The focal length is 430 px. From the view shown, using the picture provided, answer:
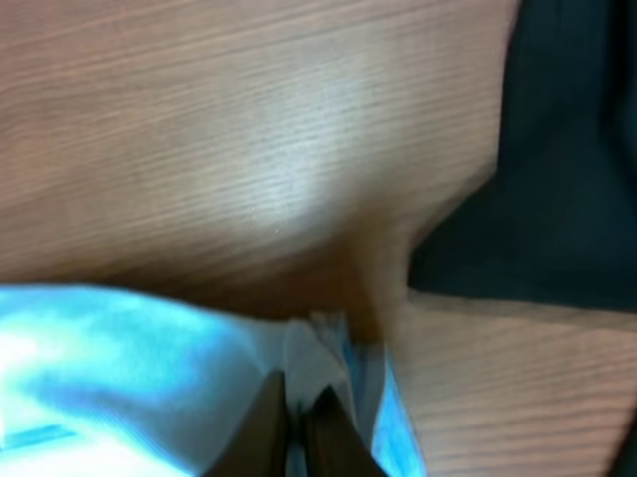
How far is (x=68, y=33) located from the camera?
214mm

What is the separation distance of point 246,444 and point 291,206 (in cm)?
16.7

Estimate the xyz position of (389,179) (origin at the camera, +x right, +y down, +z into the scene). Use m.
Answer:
(0.035, -0.030, 0.218)

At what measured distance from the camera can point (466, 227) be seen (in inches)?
8.48

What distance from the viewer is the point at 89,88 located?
0.22 metres

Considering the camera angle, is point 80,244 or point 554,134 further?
point 80,244

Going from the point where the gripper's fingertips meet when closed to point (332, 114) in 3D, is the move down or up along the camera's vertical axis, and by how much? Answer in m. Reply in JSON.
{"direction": "up", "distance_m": 0.096}

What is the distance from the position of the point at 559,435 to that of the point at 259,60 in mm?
251

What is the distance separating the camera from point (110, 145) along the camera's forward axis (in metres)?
0.22

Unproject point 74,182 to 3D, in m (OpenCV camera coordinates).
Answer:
(-0.133, -0.031, 0.226)

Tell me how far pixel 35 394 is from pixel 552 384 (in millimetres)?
288

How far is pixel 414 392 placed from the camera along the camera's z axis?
23.6 cm

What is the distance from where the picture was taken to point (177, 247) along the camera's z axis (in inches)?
9.02

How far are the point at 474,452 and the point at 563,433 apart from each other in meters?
0.05

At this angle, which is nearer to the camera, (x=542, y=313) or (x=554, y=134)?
(x=554, y=134)

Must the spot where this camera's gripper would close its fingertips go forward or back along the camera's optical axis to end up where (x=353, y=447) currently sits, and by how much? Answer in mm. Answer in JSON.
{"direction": "back", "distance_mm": 33}

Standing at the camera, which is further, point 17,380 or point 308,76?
point 17,380

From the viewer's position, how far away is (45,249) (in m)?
0.23

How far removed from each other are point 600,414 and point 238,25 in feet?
0.90

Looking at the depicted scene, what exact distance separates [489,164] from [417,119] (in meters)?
0.04

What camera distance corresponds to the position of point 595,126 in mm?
200

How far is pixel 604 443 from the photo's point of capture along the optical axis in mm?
235

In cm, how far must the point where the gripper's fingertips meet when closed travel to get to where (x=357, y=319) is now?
13.9

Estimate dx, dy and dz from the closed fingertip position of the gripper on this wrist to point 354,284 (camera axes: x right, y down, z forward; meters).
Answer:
(0.024, -0.011, 0.132)

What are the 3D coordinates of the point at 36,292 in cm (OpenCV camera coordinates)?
(-15.9, 3.0, 23.3)
